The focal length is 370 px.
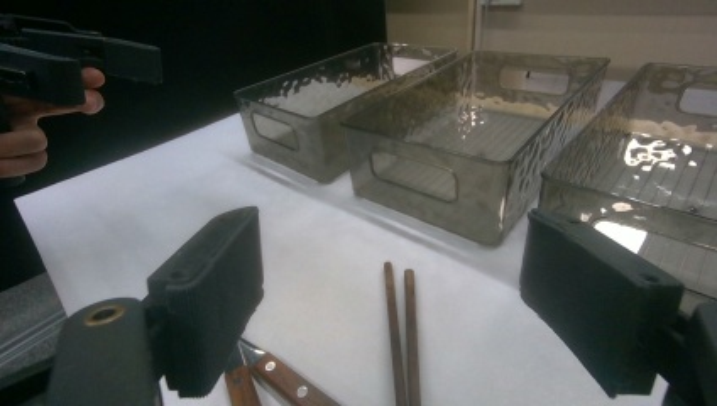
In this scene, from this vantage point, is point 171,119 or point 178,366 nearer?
point 178,366

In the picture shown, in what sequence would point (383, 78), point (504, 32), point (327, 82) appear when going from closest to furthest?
point (327, 82)
point (383, 78)
point (504, 32)

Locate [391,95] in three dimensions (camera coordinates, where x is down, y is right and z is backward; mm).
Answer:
(-107, 33, -368)

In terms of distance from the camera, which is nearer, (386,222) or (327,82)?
(386,222)

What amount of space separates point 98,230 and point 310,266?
0.784 ft

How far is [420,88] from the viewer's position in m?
0.404

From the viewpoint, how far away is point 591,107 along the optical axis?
389 millimetres

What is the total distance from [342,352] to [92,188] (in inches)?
15.81

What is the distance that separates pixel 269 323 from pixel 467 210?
164 mm

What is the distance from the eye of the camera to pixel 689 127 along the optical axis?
14.27 inches

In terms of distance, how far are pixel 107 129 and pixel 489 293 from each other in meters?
0.614

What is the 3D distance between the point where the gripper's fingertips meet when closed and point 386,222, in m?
0.214

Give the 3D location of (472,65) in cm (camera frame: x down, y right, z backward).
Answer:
(-17.8, 14.8, -47.3)

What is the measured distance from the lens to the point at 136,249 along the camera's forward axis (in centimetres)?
33.6

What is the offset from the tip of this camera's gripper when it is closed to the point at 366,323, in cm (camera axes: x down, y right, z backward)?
(7.3, -0.4, -12.8)

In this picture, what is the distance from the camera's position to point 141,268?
1.032 ft

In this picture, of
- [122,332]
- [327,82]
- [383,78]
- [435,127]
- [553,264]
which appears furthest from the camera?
[383,78]

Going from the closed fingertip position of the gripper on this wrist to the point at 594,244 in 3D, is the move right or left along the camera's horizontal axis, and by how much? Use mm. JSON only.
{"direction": "right", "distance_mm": 39}

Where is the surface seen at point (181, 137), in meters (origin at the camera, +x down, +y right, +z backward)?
(-0.097, -0.263, -0.546)

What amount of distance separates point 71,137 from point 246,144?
0.281 meters

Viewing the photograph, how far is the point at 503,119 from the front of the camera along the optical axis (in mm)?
466

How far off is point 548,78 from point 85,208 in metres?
0.552

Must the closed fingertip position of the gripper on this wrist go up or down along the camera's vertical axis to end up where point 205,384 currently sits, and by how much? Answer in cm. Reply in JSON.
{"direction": "down", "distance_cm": 2.6}

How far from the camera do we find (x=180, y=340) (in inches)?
2.37

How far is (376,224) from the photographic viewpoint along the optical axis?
1.068 ft

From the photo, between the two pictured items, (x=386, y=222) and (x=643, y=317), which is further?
(x=386, y=222)

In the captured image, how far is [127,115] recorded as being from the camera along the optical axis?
595mm
